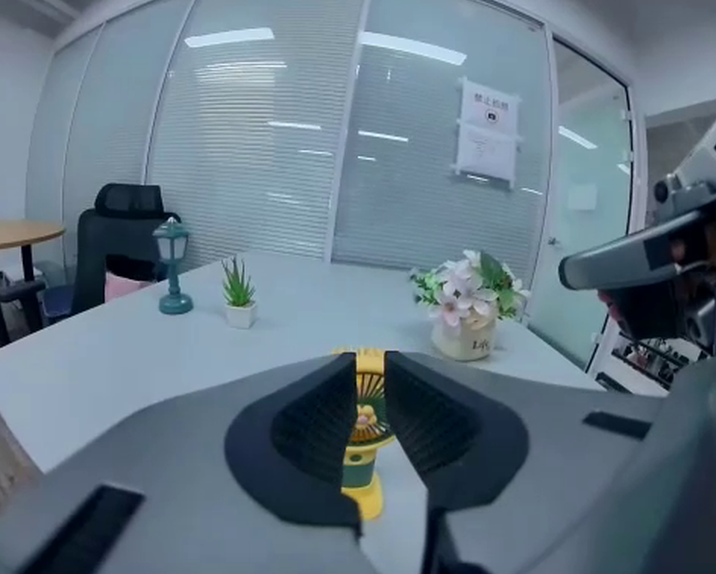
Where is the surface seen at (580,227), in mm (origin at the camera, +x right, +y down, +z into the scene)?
(1814, -411, 1354)

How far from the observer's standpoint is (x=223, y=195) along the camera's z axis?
0.931 metres

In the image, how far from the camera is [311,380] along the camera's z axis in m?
0.087

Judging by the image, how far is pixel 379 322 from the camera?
0.529 metres

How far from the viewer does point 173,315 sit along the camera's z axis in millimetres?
408

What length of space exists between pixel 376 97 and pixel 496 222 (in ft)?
2.720

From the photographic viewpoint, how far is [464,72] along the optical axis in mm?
741

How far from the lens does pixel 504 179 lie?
913 millimetres

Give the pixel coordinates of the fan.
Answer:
[364,424]

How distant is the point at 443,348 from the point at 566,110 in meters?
2.044

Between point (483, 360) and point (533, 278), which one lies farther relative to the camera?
point (533, 278)

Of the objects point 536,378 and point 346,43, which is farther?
point 346,43

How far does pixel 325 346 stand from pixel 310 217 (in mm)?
698

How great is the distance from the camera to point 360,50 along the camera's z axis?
71.5 cm

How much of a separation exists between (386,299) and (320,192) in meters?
0.571

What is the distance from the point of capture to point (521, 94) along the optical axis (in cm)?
76.1

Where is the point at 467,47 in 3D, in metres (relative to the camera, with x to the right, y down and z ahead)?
(0.555, -1.180, 0.690)

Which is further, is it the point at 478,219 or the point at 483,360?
the point at 478,219
